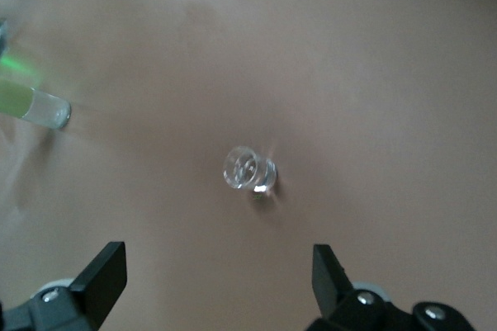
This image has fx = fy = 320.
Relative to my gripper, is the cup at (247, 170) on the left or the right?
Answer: Right
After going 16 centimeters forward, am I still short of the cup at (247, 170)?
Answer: Yep
